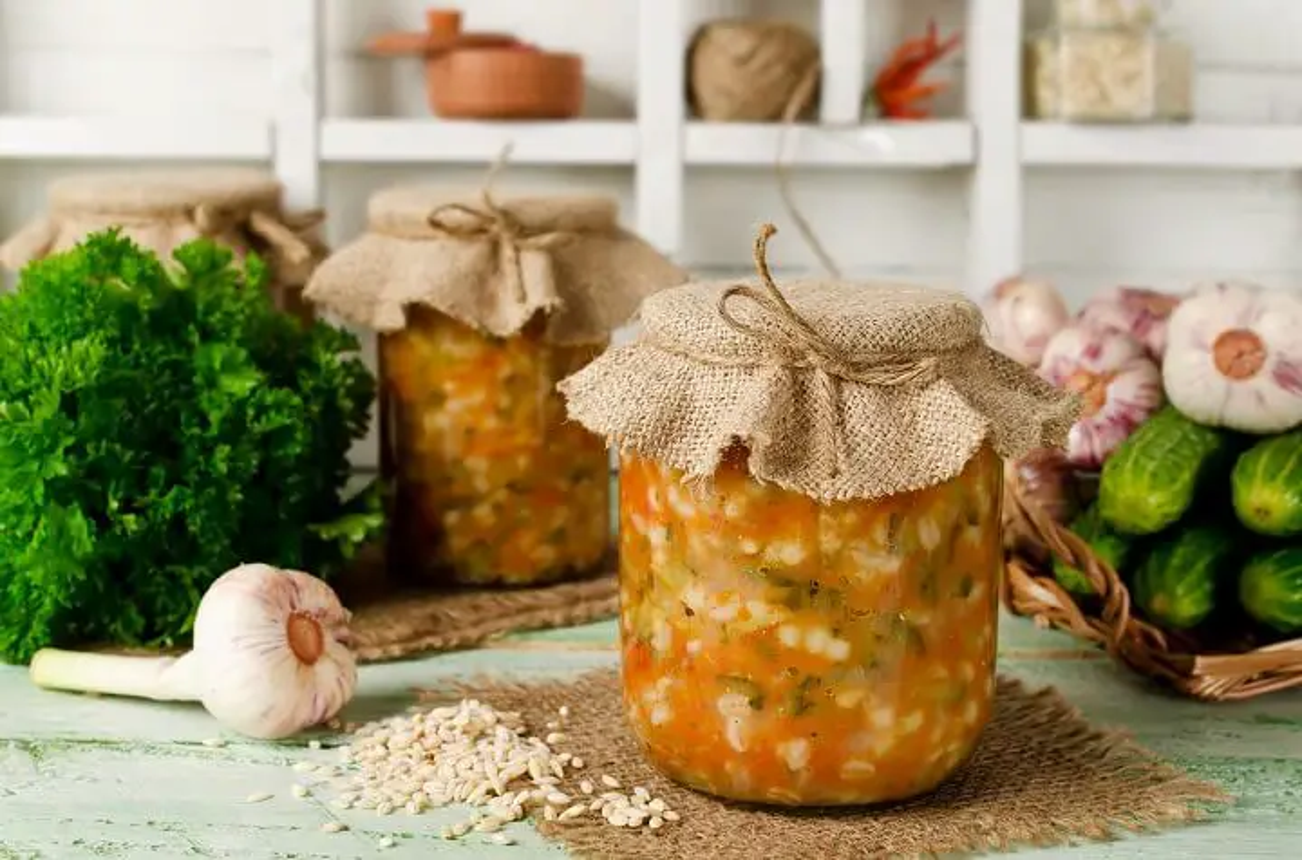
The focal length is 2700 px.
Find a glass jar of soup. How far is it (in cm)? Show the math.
Position in the image: (812, 530)
Edge pixels: (807, 801), (818, 286)
Apparent size = √((818 − 807)² + (801 − 286)²) = 515 px
Actual size ≈ 12.4 cm
Distance from the camera = focal length × actual size ÷ apparent size = 2700 × 12.4 ÷ 515 = 65.0 cm
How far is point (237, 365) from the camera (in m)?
0.796
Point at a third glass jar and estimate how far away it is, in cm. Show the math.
Position in the image: (489, 374)
Edge pixels: (485, 190), (496, 584)
Apparent size = √((496 − 485)² + (584 − 190)²) = 394 px
Actual size ≈ 12.5 cm
Distance from the camera = focal length × actual size ÷ apparent size = 2700 × 12.5 ÷ 394 = 85.7 cm
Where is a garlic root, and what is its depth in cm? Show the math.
Position in the image: (237, 658)
Edge pixels: (35, 680), (349, 640)
Apparent size = √((349 − 35)² + (680 − 640)²) = 317 px
Actual size ≈ 8.6 cm
Distance from the camera = focal length × actual size ÷ apparent size = 2700 × 8.6 ÷ 317 = 73.2 cm
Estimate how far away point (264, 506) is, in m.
0.811
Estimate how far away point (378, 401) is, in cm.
88.3
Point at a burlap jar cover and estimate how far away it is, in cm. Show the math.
Position in the image: (818, 385)
Edge pixels: (565, 382), (1075, 403)
Apparent size = √((1075 − 565)² + (403 − 382)²) = 510 px
Actual size ≈ 12.2 cm
Distance from the camera = focal length × actual size ÷ apparent size = 2700 × 12.2 ÷ 510 = 64.6 cm
